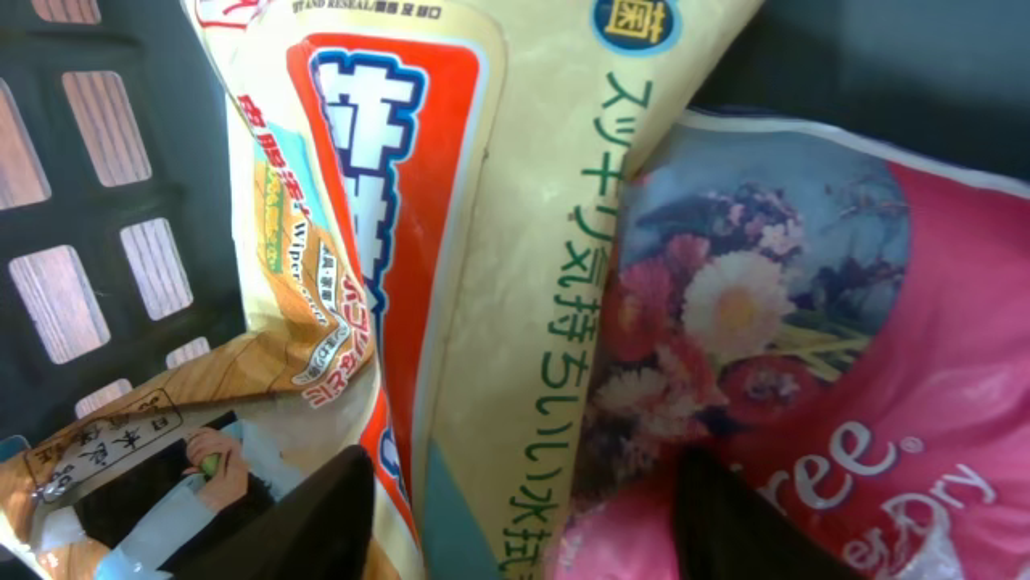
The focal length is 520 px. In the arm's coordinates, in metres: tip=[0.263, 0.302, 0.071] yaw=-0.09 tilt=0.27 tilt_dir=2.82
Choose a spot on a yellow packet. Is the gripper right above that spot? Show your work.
Yellow packet: pixel (469, 242)
Spot straight below the gripper: (511, 476)
Gap right in the image ≈ -0.005 m
Gap up in the image ≈ 0.046 m
Image right, in the arm's axes = (cos(yaw), sin(yaw)) = (cos(-0.09), sin(-0.09)) = (0.996, -0.090)
Image up, in the arm's axes = (-sin(yaw), cos(yaw)) = (0.090, 0.996)
Move = gap right × image right + gap up × image up = -0.005 × (0.996, -0.090) + 0.046 × (0.090, 0.996) = (-0.001, 0.046) m
Goal = tip + move = (0.263, 0.302) + (-0.001, 0.046) = (0.262, 0.348) m
Length of the move = √((-0.001)² + 0.046²) = 0.046 m
Lined up (within 0.02 m)? 0.046 ≥ 0.02, so no
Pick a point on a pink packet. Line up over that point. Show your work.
Pink packet: pixel (805, 355)
Spot straight below the gripper: (511, 476)
Gap right in the image ≈ 0.042 m
Gap up in the image ≈ 0.032 m
Image right, in the arm's axes = (cos(yaw), sin(yaw)) = (cos(-0.09), sin(-0.09)) = (0.996, -0.090)
Image up, in the arm's axes = (-sin(yaw), cos(yaw)) = (0.090, 0.996)
Move = gap right × image right + gap up × image up = 0.042 × (0.996, -0.090) + 0.032 × (0.090, 0.996) = (0.045, 0.028) m
Goal = tip + move = (0.263, 0.302) + (0.045, 0.028) = (0.308, 0.330) m
Length of the move = √(0.045² + 0.028²) = 0.053 m
Lined up before the move (within 0.02 m)? 0.053 ≥ 0.02, so no
